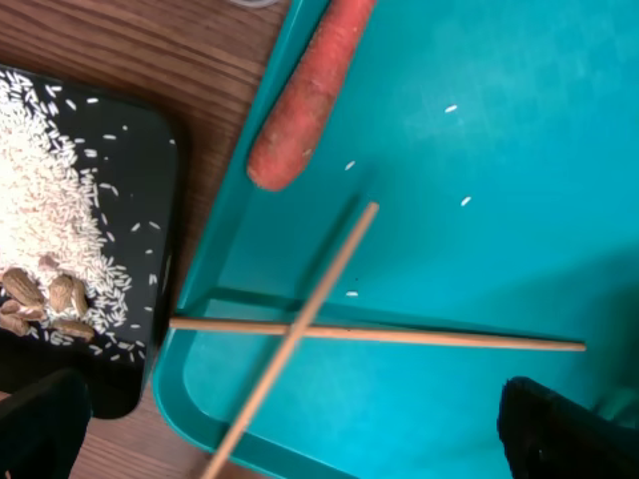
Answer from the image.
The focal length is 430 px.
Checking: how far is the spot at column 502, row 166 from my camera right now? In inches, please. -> ~9.0in
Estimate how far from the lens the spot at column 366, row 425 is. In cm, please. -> ~28.7cm
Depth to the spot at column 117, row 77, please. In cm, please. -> ~22.6cm
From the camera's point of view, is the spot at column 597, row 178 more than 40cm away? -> no
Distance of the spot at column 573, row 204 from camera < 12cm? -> no
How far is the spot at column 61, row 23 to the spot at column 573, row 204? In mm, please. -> ~285mm
